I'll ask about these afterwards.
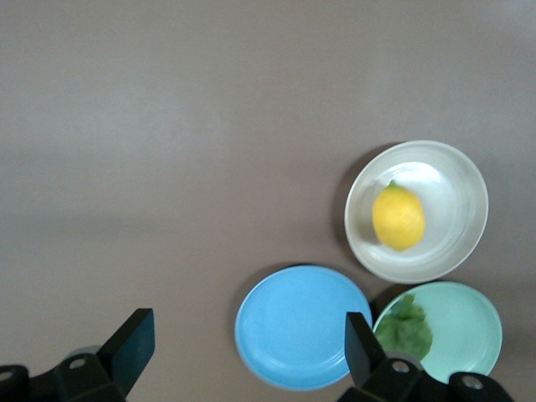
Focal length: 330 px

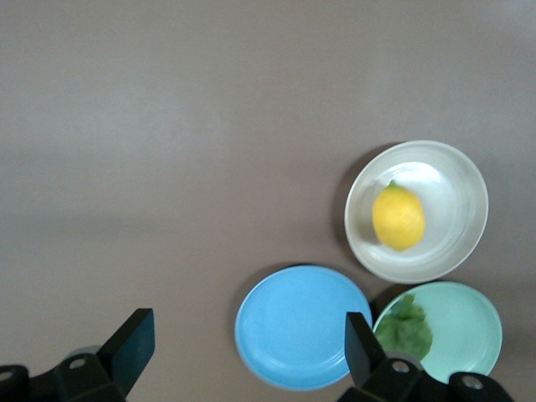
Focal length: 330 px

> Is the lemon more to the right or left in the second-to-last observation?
right
